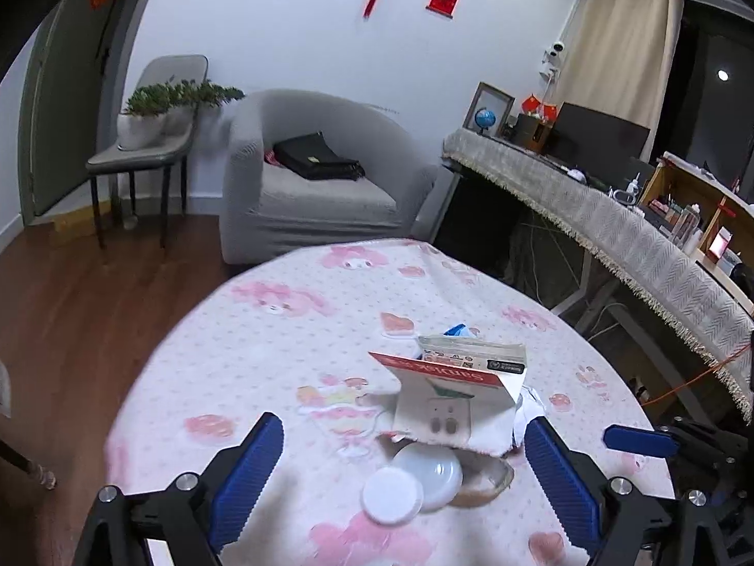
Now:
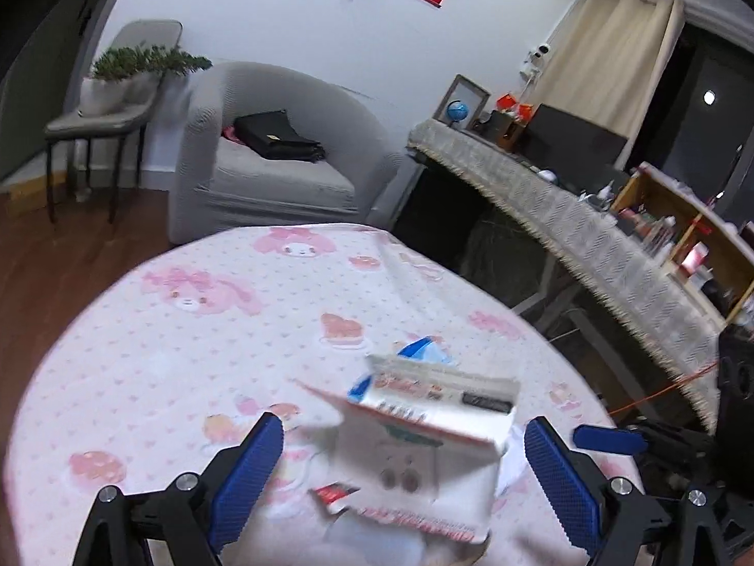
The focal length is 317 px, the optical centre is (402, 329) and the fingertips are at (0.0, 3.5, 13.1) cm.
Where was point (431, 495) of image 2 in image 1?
[466, 435]
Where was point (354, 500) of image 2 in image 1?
[410, 438]
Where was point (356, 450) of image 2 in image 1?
[411, 407]
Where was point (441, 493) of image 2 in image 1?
[473, 433]
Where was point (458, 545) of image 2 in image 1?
[488, 476]
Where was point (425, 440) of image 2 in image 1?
[461, 394]
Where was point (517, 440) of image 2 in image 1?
[534, 400]
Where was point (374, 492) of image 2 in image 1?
[426, 435]
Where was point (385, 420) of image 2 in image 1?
[431, 380]
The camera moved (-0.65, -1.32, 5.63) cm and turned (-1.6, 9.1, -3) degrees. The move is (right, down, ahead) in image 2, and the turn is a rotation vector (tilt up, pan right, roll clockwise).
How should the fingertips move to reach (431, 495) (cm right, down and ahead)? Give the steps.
Match in image 1: (466, 435)
Lens distortion: too large to triangulate
Depth by eye ~ 11.6 cm
Right of the camera ~ 1.2 cm
Down from the camera ~ 6.7 cm
From the fingertips = (right, down, depth) - fingertips = (1.2, 6.7, 11.6) - (0.0, 3.5, 13.1) = (1.2, 3.2, -1.5) cm
Between the fingers? no
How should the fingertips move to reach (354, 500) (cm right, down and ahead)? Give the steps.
Match in image 1: (410, 438)
Lens distortion: too large to triangulate
Depth by eye ~ 11.3 cm
Right of the camera ~ -1.9 cm
Down from the camera ~ 6.9 cm
From the fingertips = (right, down, depth) - fingertips = (-1.9, 6.9, 11.3) - (0.0, 3.5, 13.1) = (-1.9, 3.4, -1.8) cm
Between the fingers? no
